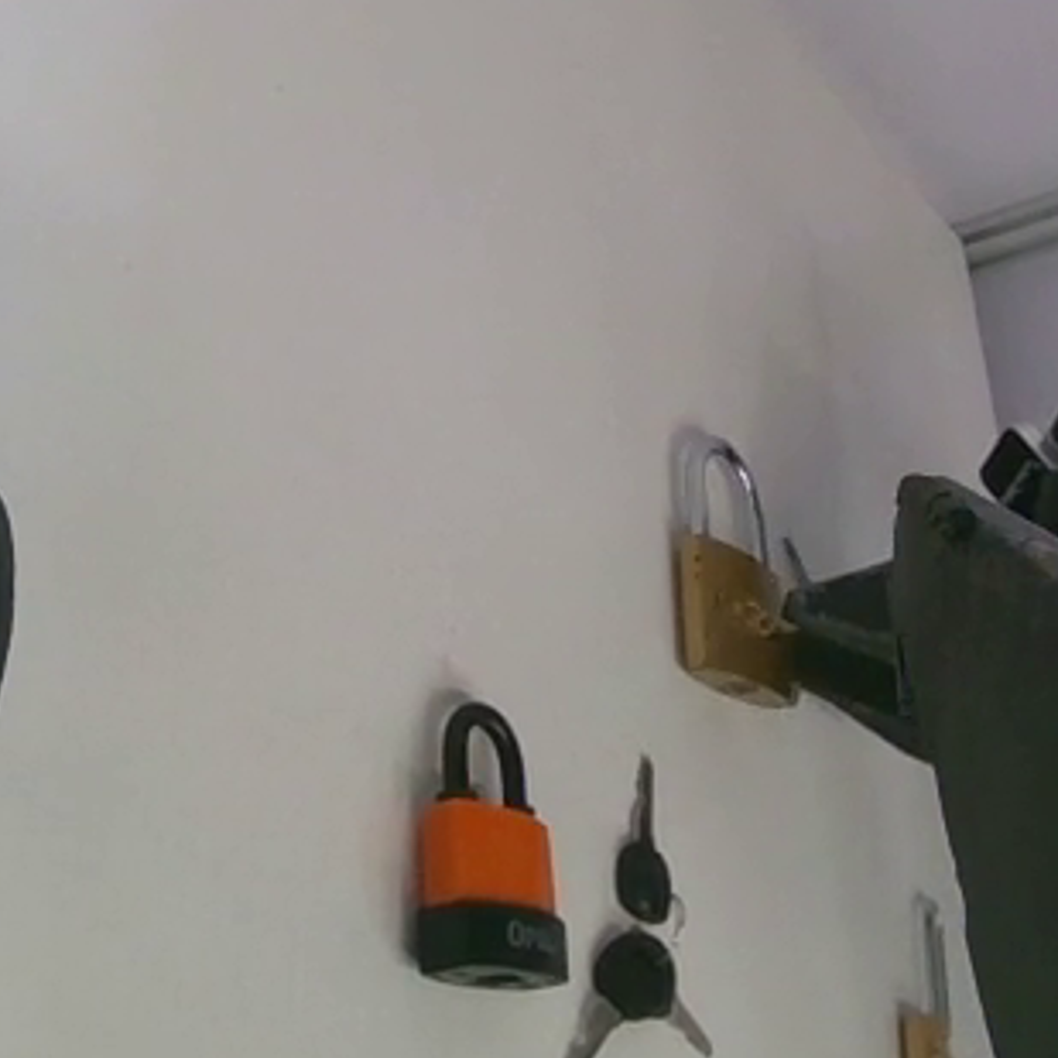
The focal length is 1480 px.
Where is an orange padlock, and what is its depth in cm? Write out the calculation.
Position in the image: (494, 939)
Edges: (491, 710), (491, 987)
Apparent span = 987 − 710 = 277 px
Physical span ≈ 7.3 cm
Depth = focal length × physical span / apparent span = 1480 × 7.3 / 277 = 39.0 cm
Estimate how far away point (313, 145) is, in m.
0.436
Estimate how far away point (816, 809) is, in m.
0.576
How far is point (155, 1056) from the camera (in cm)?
29.9
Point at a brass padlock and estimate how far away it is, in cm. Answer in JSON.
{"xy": [734, 638], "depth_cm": 53.4}
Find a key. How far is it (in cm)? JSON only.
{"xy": [645, 871], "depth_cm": 45.8}
